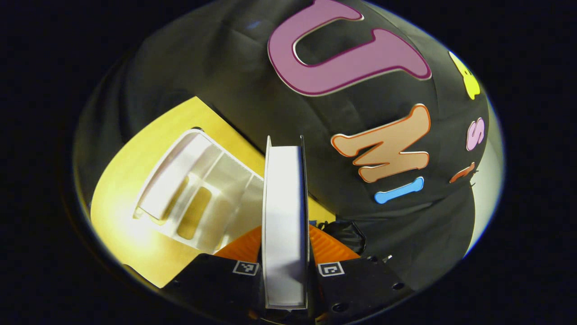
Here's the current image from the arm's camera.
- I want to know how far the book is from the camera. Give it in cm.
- 10.7 cm
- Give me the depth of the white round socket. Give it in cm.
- no white round socket in this image
